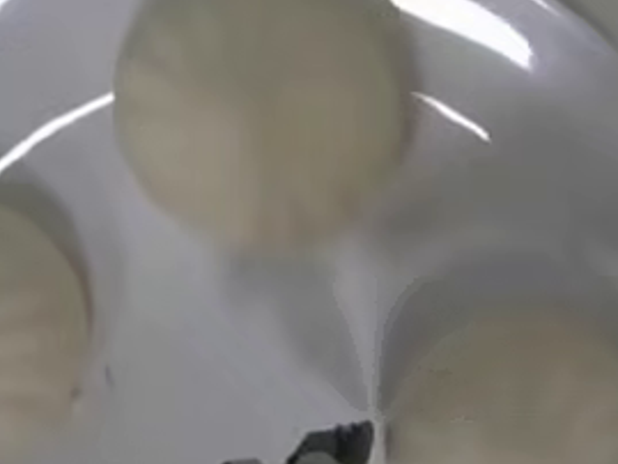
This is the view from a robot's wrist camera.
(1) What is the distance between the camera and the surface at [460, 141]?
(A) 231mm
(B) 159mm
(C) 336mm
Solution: A
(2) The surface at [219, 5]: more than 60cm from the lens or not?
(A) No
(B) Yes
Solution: A
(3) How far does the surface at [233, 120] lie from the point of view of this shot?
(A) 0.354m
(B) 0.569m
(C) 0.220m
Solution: C
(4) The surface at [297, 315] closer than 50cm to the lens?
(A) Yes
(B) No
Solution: A
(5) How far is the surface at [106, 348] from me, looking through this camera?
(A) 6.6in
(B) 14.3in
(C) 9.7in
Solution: C
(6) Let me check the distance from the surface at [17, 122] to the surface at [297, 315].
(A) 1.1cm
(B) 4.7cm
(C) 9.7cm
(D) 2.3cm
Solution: C
